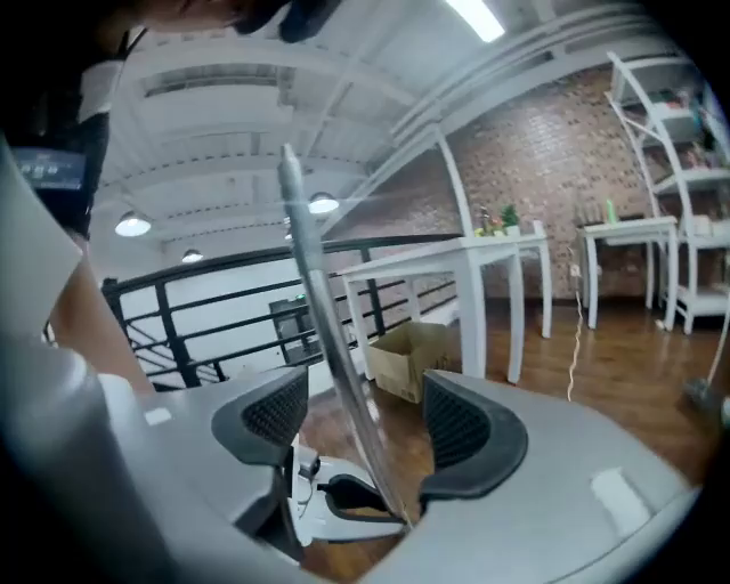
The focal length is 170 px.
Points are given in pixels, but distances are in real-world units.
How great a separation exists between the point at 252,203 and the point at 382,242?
3936 millimetres

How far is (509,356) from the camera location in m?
0.89

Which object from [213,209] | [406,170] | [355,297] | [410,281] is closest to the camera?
[355,297]

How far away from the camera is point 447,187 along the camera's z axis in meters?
2.02

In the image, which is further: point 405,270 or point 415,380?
point 415,380

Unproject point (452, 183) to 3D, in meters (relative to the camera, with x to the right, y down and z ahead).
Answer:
(1.134, -1.359, 1.945)

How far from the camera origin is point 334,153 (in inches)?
102.21

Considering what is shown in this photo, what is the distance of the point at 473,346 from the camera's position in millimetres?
392

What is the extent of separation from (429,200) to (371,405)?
2.58 meters

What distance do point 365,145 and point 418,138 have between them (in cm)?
99.2

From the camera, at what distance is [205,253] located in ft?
12.76

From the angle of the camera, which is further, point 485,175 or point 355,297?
point 485,175

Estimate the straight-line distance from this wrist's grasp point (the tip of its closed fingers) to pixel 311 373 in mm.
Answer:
1184

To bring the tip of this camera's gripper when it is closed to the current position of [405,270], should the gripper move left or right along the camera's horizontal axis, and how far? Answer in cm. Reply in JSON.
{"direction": "right", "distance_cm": 13.9}

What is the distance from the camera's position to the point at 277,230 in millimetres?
4995

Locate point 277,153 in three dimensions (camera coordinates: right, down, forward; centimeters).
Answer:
(-142.4, -215.0, 221.4)

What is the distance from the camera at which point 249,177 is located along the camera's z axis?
2520 millimetres

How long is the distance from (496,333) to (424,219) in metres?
1.90

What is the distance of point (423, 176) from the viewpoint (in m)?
2.26

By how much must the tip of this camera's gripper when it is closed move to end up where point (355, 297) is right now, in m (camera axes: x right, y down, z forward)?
(-0.057, 0.012, 0.934)

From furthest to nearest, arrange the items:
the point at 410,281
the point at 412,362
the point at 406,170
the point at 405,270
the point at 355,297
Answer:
the point at 406,170, the point at 410,281, the point at 355,297, the point at 412,362, the point at 405,270

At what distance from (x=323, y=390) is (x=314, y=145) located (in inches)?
128.28

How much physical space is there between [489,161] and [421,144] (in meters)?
1.08

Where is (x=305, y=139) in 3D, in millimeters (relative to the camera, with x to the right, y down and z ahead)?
(-930, -2245, 2102)

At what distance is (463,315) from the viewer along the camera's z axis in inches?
16.10

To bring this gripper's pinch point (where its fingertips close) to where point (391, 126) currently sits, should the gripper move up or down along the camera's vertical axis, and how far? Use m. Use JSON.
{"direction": "up", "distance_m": 2.358}

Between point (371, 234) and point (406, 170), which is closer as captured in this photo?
point (406, 170)
